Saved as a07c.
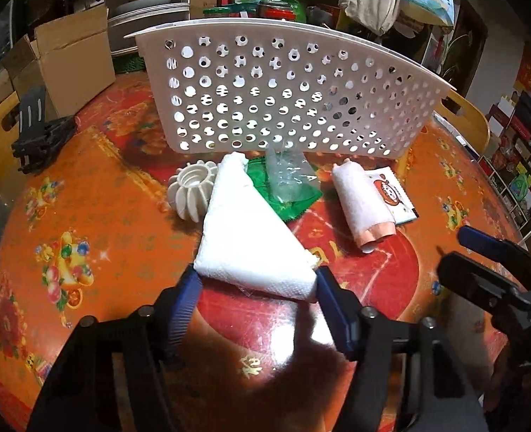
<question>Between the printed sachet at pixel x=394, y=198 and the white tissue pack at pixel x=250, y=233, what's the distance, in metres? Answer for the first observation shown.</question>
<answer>~0.151 m</answer>
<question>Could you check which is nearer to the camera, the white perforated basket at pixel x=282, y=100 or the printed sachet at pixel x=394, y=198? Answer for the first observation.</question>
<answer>The white perforated basket</answer>
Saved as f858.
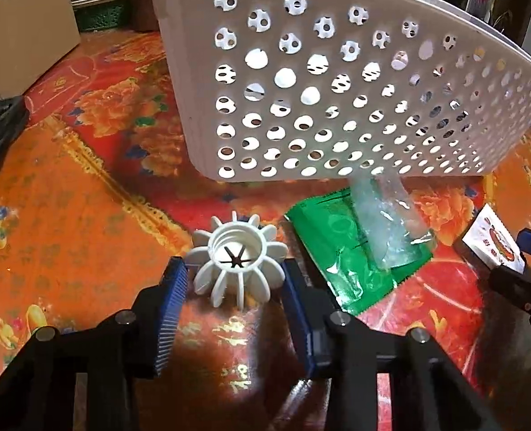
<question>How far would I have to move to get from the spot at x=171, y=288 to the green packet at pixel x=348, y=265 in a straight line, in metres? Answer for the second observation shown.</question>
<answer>~0.081 m</answer>
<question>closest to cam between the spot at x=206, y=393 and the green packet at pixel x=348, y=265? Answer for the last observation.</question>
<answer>The spot at x=206, y=393</answer>
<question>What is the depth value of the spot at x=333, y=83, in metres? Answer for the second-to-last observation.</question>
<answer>~0.132 m</answer>
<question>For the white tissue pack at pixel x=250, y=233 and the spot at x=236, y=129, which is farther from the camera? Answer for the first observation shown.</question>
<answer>The spot at x=236, y=129</answer>
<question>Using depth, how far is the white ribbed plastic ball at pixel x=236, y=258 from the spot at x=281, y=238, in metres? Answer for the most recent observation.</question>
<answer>~0.049 m</answer>
